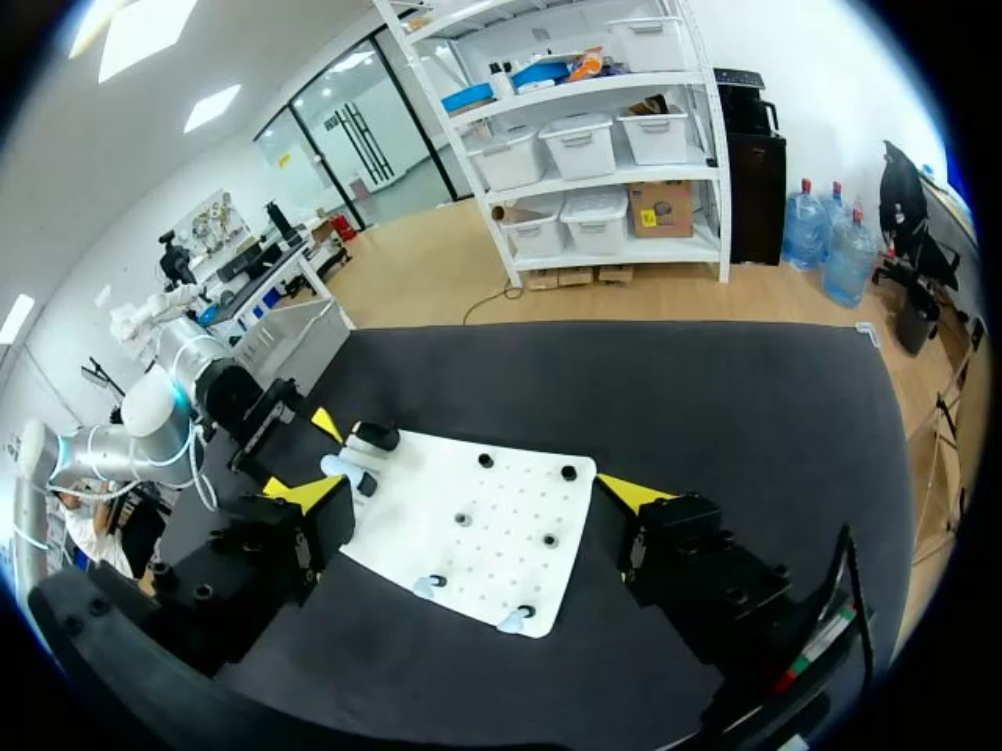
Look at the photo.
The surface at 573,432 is 0.000m above the table.
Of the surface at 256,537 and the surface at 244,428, the surface at 256,537 is higher.
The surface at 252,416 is 0.123m above the table.
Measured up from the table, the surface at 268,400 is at 0.120m.
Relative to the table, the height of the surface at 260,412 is 0.119m.
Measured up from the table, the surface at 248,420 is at 0.124m.
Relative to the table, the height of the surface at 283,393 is 0.114m.
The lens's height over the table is 0.270m.
